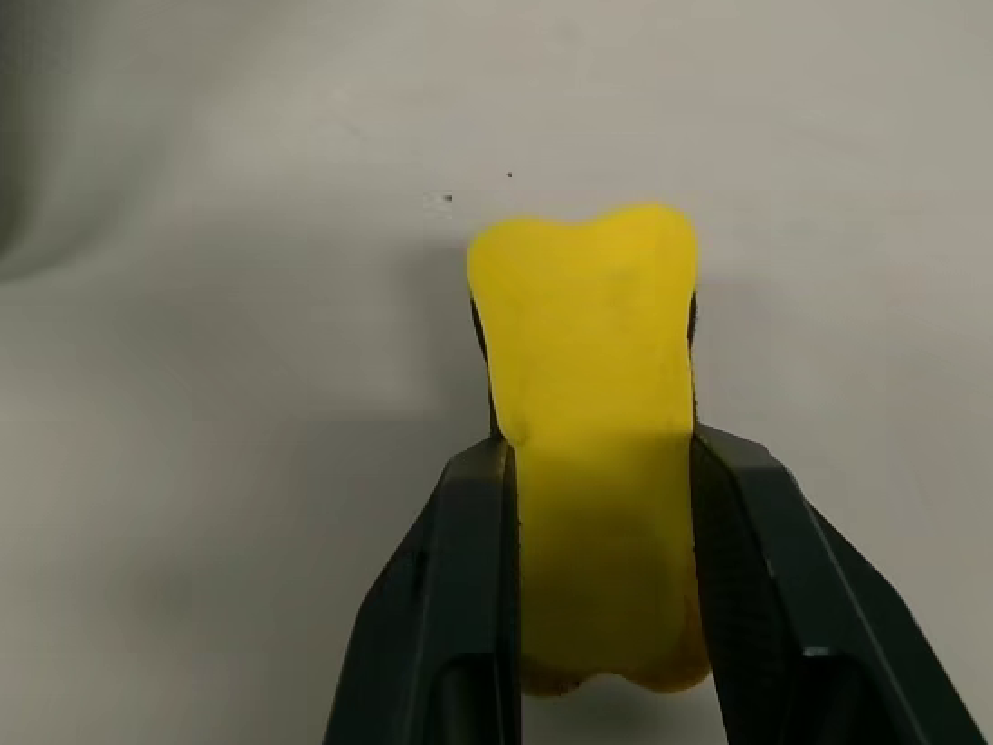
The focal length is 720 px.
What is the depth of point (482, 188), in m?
0.13
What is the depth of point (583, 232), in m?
0.10
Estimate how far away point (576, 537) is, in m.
0.09
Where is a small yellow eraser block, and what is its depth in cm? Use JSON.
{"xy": [585, 302], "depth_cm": 10.1}
